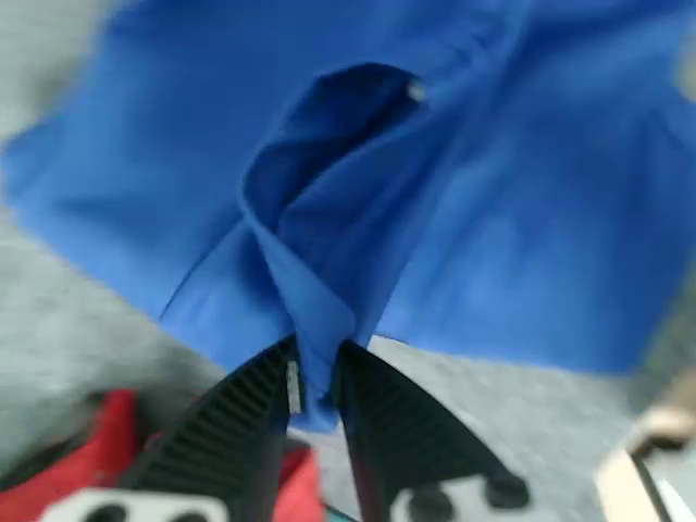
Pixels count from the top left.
From where this photo was taken, how far away is pixel (x=281, y=81)?

About 6.8 inches

Say which is nearer to the lens: pixel (x=90, y=174) or pixel (x=539, y=410).

Pixel (x=90, y=174)

Estimate the distance from the camera to pixel (x=687, y=392).

About 8.8 inches

depth from camera for pixel (x=560, y=215)

About 7.2 inches

Between pixel (x=539, y=410) and pixel (x=281, y=81), how far is it?

About 7.2 inches

pixel (x=324, y=358) or pixel (x=337, y=440) nearer to camera

Pixel (x=324, y=358)

